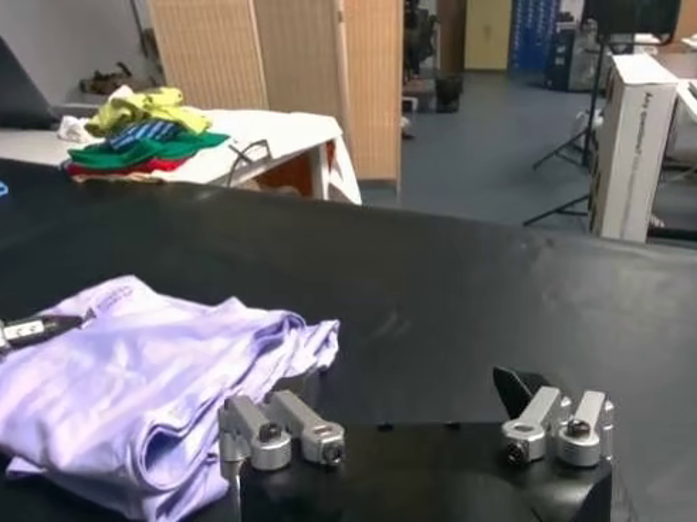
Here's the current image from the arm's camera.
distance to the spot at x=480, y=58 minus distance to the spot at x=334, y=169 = 608.4 centimetres
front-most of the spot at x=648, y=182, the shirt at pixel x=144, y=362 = The shirt at pixel x=144, y=362
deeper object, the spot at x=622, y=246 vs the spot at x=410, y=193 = The spot at x=410, y=193
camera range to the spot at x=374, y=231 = 65.3 centimetres
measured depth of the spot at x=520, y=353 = 40.9 centimetres
